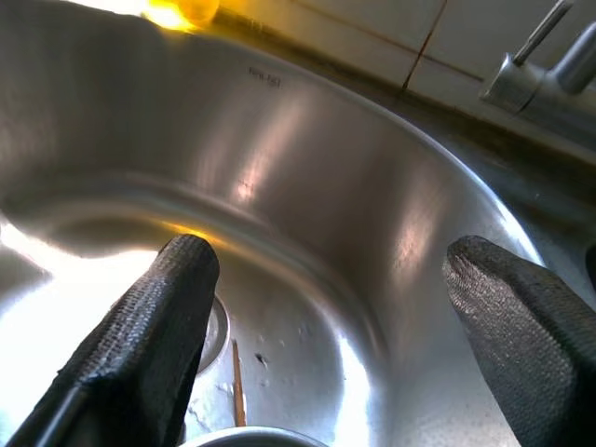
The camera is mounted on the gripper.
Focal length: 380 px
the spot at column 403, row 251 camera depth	31.3cm
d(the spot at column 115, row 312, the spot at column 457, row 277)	7.7cm
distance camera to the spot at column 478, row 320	8.5cm
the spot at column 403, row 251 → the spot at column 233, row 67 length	21.7cm
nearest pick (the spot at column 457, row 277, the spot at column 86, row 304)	The spot at column 457, row 277
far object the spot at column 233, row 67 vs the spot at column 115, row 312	The spot at column 233, row 67
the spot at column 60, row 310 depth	32.4cm
